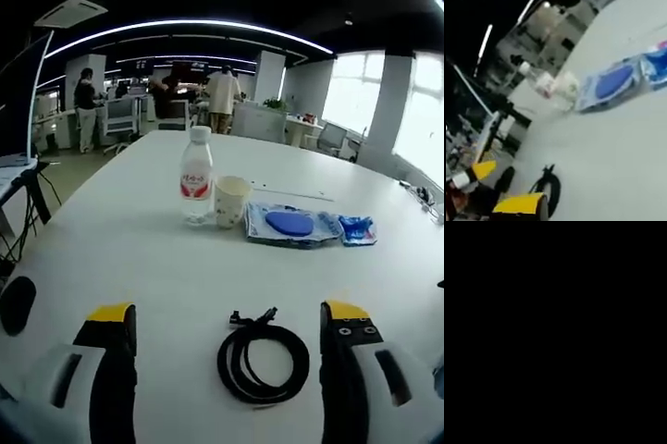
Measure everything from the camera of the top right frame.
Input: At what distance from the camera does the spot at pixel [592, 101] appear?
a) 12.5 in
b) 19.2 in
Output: b
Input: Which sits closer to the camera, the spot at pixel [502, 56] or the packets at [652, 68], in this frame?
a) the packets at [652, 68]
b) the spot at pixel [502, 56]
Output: a
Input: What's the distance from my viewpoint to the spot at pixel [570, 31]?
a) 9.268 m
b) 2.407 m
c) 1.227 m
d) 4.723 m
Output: d
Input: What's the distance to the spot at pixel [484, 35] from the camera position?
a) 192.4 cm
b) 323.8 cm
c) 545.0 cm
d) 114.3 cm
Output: c
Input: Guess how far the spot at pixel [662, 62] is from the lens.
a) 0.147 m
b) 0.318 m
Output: b
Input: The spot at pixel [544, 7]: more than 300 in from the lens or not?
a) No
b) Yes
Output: a
